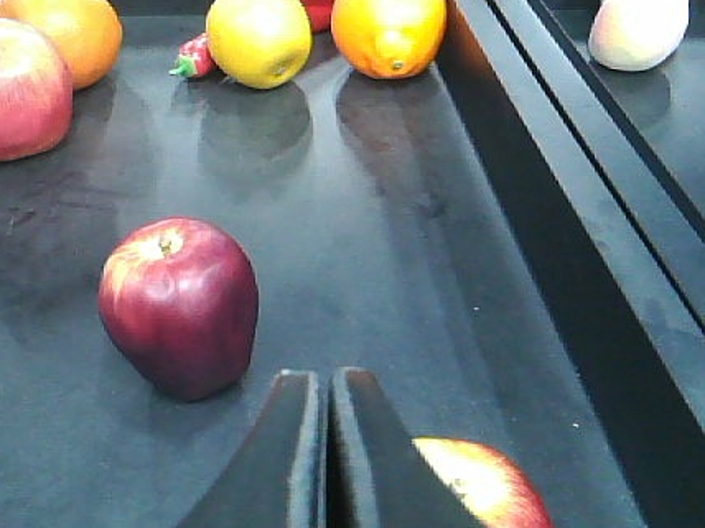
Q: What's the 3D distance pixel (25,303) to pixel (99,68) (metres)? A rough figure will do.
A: 0.25 m
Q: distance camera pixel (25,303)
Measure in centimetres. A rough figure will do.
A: 46 cm
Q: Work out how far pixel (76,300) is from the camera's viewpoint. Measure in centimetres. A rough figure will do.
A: 46 cm
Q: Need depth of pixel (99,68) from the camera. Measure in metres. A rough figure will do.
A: 0.63 m
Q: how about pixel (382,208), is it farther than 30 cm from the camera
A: yes
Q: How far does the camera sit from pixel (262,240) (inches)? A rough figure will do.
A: 20 in
